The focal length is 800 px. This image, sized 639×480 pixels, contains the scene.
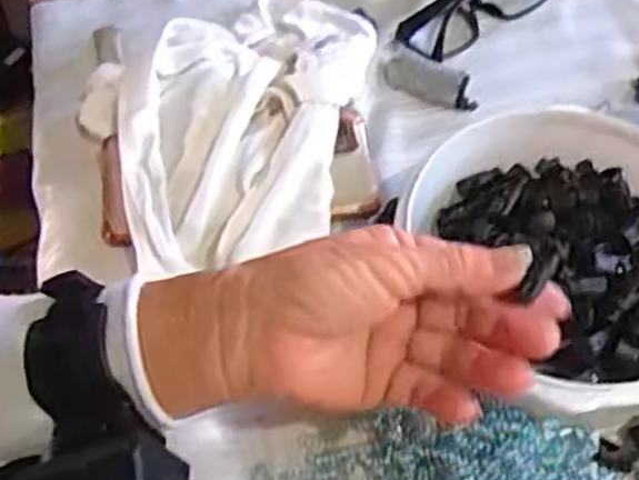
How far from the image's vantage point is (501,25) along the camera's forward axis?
583 millimetres

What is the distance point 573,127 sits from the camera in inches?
17.11

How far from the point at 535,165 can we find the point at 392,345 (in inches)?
6.76

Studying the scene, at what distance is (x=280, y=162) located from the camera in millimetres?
462

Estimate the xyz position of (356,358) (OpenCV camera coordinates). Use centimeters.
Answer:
(1.5, 4.8, 33.1)

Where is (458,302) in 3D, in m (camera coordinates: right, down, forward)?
(0.057, 0.026, 0.335)

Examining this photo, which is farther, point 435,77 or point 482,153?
point 435,77

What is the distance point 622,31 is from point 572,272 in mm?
263

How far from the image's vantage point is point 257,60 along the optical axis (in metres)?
0.511

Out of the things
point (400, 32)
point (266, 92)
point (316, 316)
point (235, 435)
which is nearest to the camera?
point (316, 316)

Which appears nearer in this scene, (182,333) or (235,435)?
(182,333)

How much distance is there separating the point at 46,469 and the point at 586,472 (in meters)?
0.245

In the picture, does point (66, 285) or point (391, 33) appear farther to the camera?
point (391, 33)

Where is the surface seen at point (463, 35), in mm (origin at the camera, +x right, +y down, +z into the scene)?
(104, -149, 582)

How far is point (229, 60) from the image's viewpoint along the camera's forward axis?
20.19 inches

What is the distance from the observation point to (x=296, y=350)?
1.018 feet

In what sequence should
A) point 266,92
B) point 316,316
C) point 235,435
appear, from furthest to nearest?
point 266,92 > point 235,435 > point 316,316

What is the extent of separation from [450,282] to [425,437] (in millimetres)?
110

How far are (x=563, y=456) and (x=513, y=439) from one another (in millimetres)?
26

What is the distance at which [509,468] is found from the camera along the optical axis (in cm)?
37.7

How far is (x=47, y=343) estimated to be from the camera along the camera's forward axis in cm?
31.7

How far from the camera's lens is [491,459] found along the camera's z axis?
379 millimetres

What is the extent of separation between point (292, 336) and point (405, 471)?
0.126m
